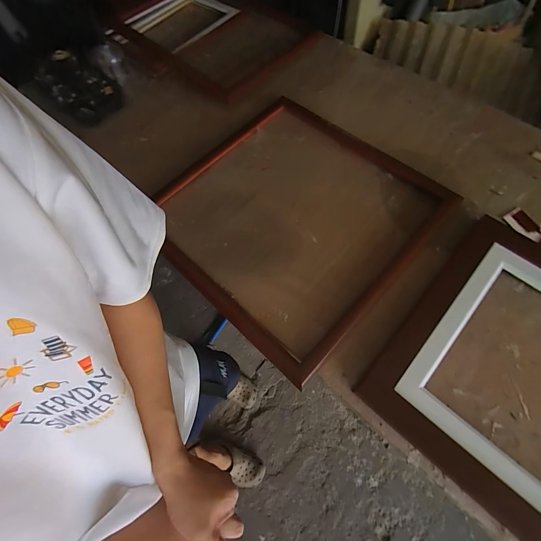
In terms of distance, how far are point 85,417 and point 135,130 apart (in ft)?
2.95

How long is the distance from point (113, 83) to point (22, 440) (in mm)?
1083

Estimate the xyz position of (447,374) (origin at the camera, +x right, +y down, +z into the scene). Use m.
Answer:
(0.343, 0.203, 0.554)

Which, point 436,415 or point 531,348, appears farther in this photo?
point 531,348

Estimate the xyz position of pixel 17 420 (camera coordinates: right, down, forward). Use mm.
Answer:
(-177, 105, 200)

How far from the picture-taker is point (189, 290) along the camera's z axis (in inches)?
56.40

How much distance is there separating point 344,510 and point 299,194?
46.37 inches

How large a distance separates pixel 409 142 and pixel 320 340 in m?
0.60

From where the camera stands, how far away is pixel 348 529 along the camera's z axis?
1.06 m

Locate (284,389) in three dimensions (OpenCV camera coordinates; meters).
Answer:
(0.061, 0.523, 1.257)

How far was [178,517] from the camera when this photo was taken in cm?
31.0

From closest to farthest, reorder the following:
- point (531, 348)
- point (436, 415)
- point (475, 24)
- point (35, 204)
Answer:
point (35, 204)
point (436, 415)
point (531, 348)
point (475, 24)

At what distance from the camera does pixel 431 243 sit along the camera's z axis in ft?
2.14

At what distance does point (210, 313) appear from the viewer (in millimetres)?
1405

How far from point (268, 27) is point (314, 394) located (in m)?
1.46

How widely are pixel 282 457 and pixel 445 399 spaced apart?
0.86 metres

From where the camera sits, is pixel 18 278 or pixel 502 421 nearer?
pixel 18 278

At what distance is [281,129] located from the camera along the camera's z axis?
0.82m

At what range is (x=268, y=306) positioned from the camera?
0.62 metres

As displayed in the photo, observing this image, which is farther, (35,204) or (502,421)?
(502,421)

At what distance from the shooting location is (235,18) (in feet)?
3.37

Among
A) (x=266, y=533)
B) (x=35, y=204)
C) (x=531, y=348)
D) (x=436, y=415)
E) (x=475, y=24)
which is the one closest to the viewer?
(x=35, y=204)

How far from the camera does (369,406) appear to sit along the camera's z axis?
21.07 inches
